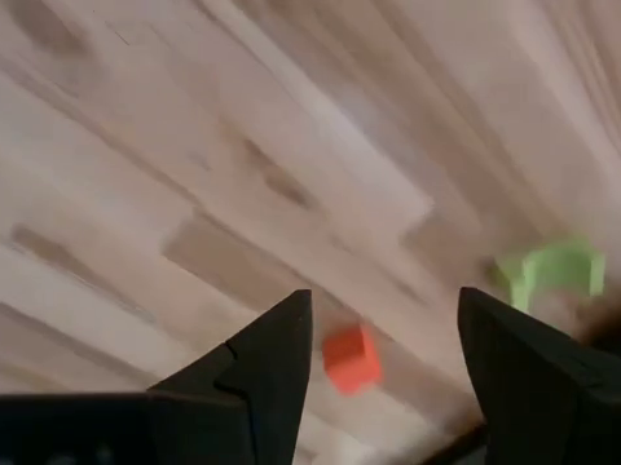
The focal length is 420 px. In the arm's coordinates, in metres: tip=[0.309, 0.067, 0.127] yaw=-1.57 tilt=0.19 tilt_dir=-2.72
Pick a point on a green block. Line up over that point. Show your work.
Green block: at (553, 270)
Going straight down, the gripper lands at: (351, 140)
Error right in the picture ≈ 0.140 m
Error up in the picture ≈ -0.096 m
Picture right, in the arm's axes = (cos(yaw), sin(yaw)) = (cos(-1.57), sin(-1.57)) = (0.001, -1.000)
Picture up, in the arm's axes = (-sin(yaw), cos(yaw)) = (1.000, 0.001)
Move = error right × picture right + error up × picture up = 0.140 × (0.001, -1.000) + (-0.096) × (1.000, 0.001) = (-0.096, -0.140) m
Goal = tip + move = (0.309, 0.067) + (-0.096, -0.140) = (0.213, -0.073) m
Distance to move = √((-0.096)² + (-0.140)²) = 0.170 m
Lined up before moving (within 0.02 m)? 0.170 ≥ 0.02, so no
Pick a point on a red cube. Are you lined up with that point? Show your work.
Red cube: at (352, 358)
Going straight down, the gripper lands at: (351, 140)
Error right in the picture ≈ -0.001 m
Error up in the picture ≈ -0.134 m
Picture right, in the arm's axes = (cos(yaw), sin(yaw)) = (cos(-1.57), sin(-1.57)) = (0.001, -1.000)
Picture up, in the arm's axes = (-sin(yaw), cos(yaw)) = (1.000, 0.001)
Move = error right × picture right + error up × picture up = -0.001 × (0.001, -1.000) + (-0.134) × (1.000, 0.001) = (-0.134, 0.001) m
Goal = tip + move = (0.309, 0.067) + (-0.134, 0.001) = (0.175, 0.068) m
Distance to move = √((-0.134)² + 0.001²) = 0.134 m
Lined up (within 0.02 m)? 0.134 ≥ 0.02, so no
